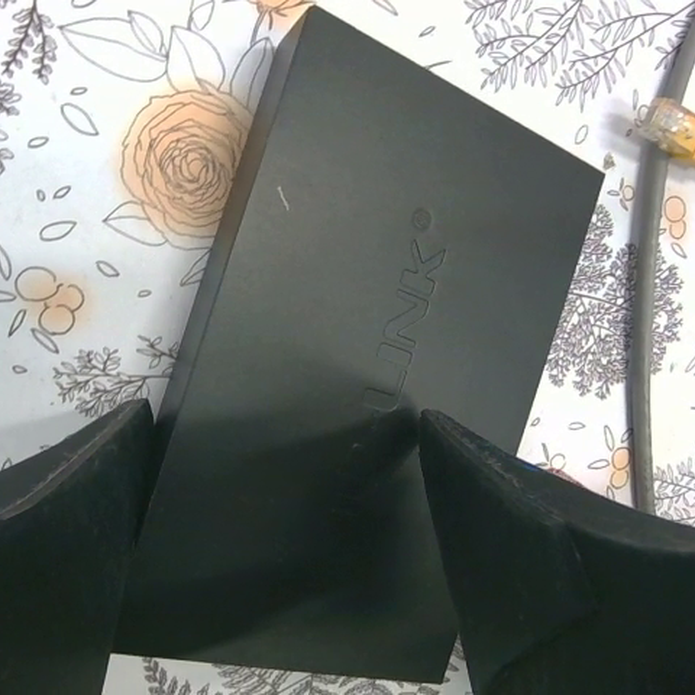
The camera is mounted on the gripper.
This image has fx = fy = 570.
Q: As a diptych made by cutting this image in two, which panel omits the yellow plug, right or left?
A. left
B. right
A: A
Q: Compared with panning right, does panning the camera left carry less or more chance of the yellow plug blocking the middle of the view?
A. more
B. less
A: B
